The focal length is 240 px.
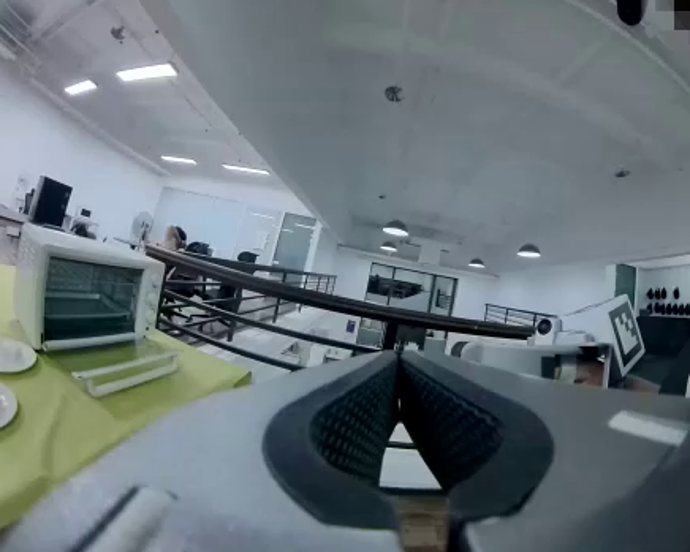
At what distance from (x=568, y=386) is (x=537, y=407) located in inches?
0.59

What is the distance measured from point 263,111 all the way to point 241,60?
597 mm

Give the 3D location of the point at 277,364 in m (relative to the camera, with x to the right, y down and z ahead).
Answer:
(-0.364, 0.473, 1.283)

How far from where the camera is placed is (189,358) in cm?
76.3

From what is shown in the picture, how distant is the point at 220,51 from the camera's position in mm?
1113

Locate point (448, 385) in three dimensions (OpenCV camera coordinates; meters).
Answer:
(0.035, 0.040, 0.078)

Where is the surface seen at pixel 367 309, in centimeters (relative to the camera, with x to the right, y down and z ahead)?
(10.9, 16.4, 117.4)

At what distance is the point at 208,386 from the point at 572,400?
0.801 meters

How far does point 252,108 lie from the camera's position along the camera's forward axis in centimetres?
176.6

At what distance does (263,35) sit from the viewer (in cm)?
125.9

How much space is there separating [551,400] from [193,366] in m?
0.901

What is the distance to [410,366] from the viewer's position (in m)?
0.101

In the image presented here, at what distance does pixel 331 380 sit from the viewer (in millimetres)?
84

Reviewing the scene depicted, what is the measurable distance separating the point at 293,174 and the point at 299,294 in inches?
95.14

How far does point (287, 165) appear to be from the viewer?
2.848m

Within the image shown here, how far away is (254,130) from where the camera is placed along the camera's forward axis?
79.02 inches

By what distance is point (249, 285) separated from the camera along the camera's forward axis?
1274 mm
